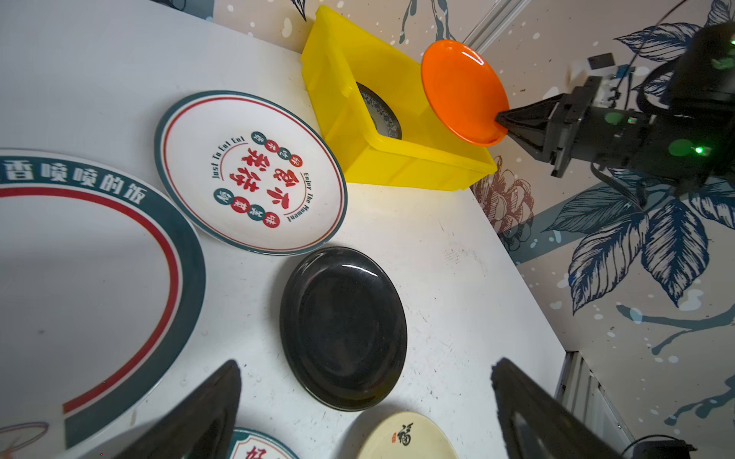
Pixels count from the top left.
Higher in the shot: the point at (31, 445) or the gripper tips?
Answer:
the gripper tips
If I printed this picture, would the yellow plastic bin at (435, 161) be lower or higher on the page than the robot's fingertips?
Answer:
higher
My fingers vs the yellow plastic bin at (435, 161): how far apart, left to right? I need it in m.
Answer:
right: 0.114 m
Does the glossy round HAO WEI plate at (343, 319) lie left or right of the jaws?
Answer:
left
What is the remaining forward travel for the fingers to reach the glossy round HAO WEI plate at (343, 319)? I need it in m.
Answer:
0.144 m
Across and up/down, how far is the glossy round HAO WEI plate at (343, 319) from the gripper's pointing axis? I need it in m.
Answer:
left: 0.022 m, then down: 0.122 m
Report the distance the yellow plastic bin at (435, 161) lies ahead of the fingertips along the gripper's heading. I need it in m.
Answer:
0.343 m
